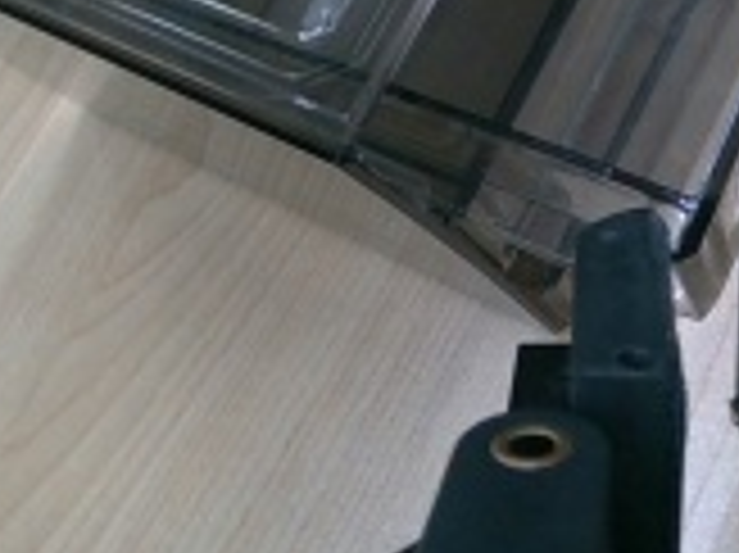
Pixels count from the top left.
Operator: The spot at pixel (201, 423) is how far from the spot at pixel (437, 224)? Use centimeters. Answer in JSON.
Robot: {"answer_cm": 10.9}
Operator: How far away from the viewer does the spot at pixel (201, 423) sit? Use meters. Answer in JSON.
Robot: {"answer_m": 0.223}
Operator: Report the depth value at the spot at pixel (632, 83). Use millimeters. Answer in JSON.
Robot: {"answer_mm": 163}
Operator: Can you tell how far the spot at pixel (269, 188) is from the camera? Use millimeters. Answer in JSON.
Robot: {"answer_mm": 230}
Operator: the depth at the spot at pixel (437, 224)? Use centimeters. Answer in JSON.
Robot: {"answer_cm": 13.0}
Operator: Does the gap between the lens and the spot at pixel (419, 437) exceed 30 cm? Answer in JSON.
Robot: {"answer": false}
